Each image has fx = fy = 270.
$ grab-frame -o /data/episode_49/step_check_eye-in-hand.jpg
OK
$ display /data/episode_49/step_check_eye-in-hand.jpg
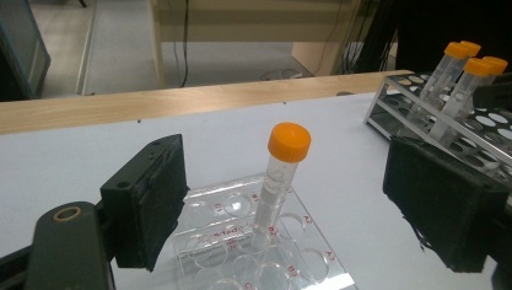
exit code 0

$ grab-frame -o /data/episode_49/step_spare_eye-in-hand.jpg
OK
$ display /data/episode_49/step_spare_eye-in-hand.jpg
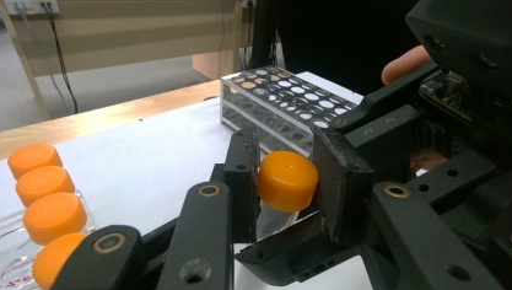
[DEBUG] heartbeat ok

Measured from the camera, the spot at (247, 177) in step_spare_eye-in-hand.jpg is 3.1 in away.
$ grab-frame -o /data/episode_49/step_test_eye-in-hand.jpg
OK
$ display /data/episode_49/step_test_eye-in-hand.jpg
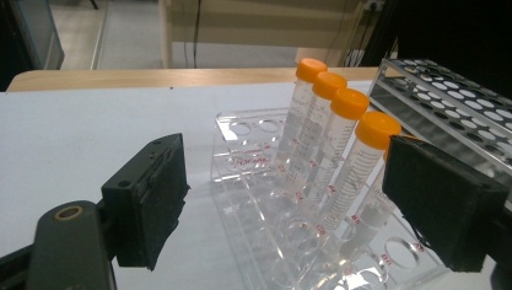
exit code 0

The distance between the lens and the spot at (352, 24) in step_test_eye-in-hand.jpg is 66.1 in.
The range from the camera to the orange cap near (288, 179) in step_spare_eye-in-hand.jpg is 3.6 in.
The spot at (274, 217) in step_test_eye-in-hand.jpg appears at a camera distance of 5.6 in.
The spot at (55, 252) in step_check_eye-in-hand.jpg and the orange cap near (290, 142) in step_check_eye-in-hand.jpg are 4.0 in apart.
